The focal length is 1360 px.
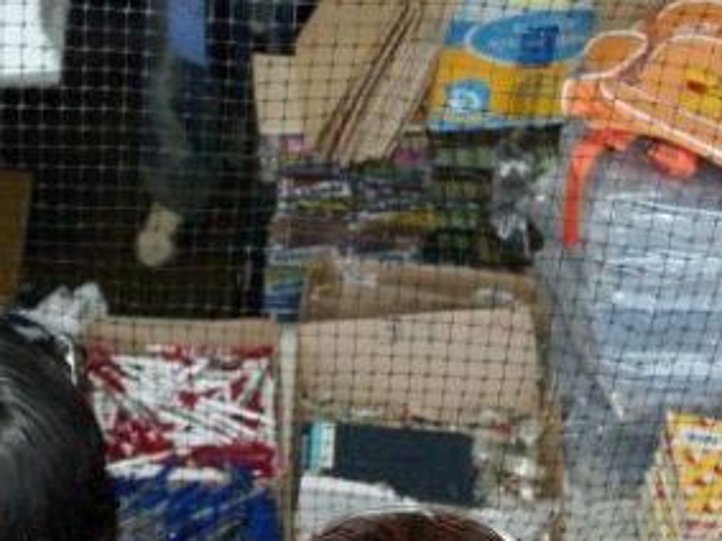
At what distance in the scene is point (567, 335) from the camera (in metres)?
2.95

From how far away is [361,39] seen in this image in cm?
327

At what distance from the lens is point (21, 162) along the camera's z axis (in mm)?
4179

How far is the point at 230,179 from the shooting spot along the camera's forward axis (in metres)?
4.07

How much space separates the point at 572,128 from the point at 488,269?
16.0 inches

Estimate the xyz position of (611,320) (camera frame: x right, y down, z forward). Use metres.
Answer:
(0.50, 0.10, 2.87)

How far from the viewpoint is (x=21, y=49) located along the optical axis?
322 cm

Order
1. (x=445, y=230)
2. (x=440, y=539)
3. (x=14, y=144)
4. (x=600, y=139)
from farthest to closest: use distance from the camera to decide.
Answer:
(x=14, y=144) > (x=445, y=230) > (x=600, y=139) > (x=440, y=539)

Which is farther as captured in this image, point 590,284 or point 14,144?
point 14,144

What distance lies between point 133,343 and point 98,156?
4.91 ft

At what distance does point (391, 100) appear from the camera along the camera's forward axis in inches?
127

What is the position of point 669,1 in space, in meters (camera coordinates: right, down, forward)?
(0.67, -0.59, 3.13)

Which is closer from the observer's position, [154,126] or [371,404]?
[371,404]

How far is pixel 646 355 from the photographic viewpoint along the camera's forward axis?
2856 millimetres

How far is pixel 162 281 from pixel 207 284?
0.13m

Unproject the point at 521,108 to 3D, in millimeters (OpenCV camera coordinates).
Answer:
(369, -378, 3278)

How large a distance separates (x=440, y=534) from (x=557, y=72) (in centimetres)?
225

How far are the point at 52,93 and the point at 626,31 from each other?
6.50ft

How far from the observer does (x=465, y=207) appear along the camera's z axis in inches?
133

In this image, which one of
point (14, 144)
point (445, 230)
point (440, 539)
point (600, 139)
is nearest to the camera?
point (440, 539)

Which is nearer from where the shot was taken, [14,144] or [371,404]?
[371,404]

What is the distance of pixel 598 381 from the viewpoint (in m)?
2.86

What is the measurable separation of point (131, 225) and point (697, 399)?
184 cm
